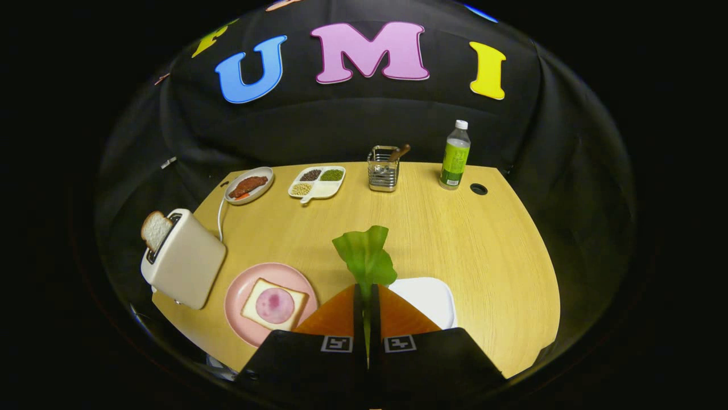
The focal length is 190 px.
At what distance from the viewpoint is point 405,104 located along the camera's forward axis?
1.689 ft

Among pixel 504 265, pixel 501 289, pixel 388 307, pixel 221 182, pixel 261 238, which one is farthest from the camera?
pixel 221 182

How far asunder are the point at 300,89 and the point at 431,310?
2.522 ft

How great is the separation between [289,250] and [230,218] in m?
0.299

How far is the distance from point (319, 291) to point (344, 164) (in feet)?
1.648

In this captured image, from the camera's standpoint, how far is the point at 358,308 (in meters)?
0.103

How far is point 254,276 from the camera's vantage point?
0.300 meters

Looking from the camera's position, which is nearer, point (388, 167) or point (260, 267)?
point (260, 267)

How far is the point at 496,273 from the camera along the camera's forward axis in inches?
11.36

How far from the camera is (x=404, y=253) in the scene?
355 millimetres

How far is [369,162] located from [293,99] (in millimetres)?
407

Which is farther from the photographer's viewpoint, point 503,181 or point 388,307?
point 503,181

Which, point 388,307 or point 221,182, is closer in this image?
point 388,307

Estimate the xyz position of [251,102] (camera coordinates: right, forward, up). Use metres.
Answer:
(-0.453, 0.481, 0.481)

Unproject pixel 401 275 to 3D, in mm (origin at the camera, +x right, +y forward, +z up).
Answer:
(58, 318, -130)

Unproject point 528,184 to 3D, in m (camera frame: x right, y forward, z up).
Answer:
(0.727, 0.611, 0.149)

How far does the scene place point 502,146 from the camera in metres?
0.607

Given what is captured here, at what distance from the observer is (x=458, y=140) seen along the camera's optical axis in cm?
38.7

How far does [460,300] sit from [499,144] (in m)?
0.727

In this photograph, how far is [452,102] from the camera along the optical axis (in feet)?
1.615

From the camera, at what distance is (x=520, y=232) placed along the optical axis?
349 millimetres

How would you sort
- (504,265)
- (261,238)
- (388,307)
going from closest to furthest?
(388,307) < (504,265) < (261,238)

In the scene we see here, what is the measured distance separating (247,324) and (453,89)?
0.911m
